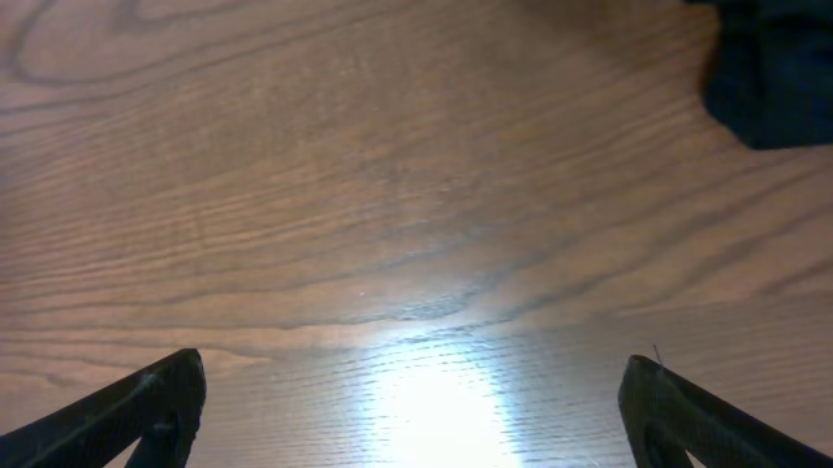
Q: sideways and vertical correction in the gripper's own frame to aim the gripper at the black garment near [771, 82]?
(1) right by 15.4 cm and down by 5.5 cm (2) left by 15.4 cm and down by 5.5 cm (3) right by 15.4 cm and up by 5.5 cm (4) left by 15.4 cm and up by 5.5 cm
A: 3
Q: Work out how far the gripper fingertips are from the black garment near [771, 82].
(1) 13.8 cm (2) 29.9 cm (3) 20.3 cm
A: 3
